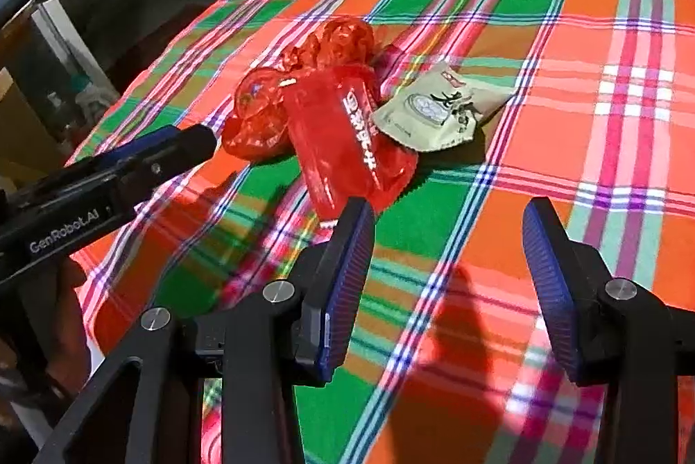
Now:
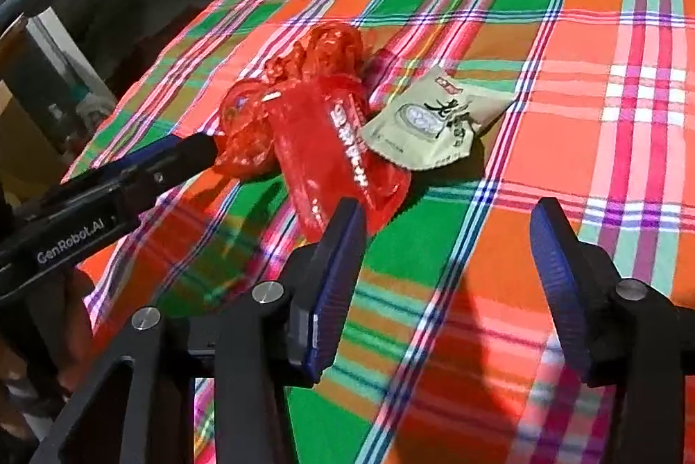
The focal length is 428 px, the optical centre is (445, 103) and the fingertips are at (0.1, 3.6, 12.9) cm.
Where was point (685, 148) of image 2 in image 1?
[670, 141]
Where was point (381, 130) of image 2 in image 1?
[390, 116]
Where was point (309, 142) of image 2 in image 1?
[321, 126]
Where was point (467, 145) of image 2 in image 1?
[470, 131]
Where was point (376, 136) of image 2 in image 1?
[387, 120]
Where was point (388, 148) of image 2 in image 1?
[397, 131]
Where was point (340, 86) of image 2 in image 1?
[353, 75]
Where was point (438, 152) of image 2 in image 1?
[443, 136]
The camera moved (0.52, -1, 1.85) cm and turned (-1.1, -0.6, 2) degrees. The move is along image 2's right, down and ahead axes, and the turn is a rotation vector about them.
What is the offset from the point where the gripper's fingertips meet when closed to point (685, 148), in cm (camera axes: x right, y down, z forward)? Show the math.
Match in image 1: (670, 141)
Lens distortion: too large to triangulate
Estimated depth ≈ 17.5 cm
Right of the camera ≈ 11.1 cm
Down from the camera ≈ 2.1 cm
From the fingertips = (right, down, depth) − fingertips = (11.1, 2.1, 17.5) − (0.1, 3.6, 12.9) = (11.0, -1.5, 4.6) cm
If I closed now, would that point be between the fingertips? no
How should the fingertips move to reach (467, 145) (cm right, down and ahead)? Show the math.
Match in image 1: (470, 131)
Lens distortion: small
Corrected for the turn = (470, 131) rotated by (1.1, 0.6, -2) degrees = (475, 122)
Disparity in y = 122 − 145 = -23 px
Pixels from centre = 122 − 103 = 19 px
Depth = (focal length × move down − pixels from centre × move ahead) / disparity = (428 × (-1) − 19 × 1.85) / (-23) = (-428 − 35.15) / (-23) = -463.15 / (-23) = 20.1 cm
Right of the camera = (x − centre x) × depth / focal length = (467 − 445) × 20.1 / 428 = 1.0 cm
Down from the camera = (y − centre y) × depth / focal length = (145 − 103) × 20.1 / 428 = 2.0 cm
From the fingertips = (right, down, depth) − fingertips = (1.0, 2.0, 20.1) − (0.1, 3.6, 12.9) = (0.9, -1.6, 7.2) cm
If I closed now, would that point be between the fingertips? no
